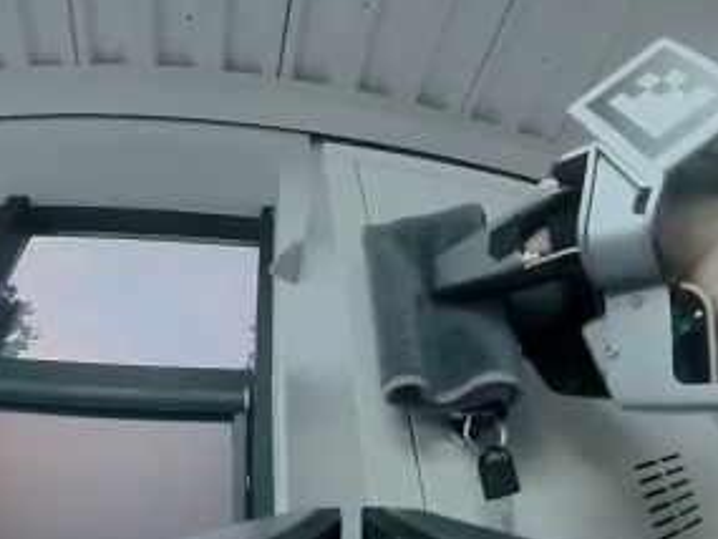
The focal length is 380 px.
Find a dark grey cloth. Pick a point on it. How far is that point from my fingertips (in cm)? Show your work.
Where the fingertips would meet: pixel (372, 491), depth ≈ 11.0 cm
Dark grey cloth: pixel (449, 356), depth ≈ 20.6 cm
Forward = object depth - fingertip depth = 20.6 - 11.0 = 9.6 cm
Right of the fingertips ≈ 4.9 cm
Down from the fingertips ≈ -3.1 cm
Straight-line distance = √(forward² + right² + down²) = √(9.6² + 4.9² + (-3.1)²) = 11.2 cm
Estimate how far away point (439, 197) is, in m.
0.369
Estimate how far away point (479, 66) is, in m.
1.259
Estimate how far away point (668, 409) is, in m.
0.116
